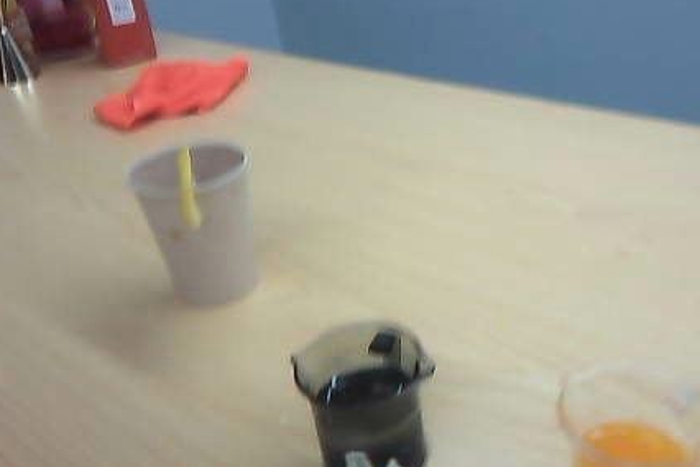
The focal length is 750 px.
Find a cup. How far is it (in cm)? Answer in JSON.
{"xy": [367, 402], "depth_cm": 32.6}
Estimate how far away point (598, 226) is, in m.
0.548
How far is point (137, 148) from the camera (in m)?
0.742
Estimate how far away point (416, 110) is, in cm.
77.9
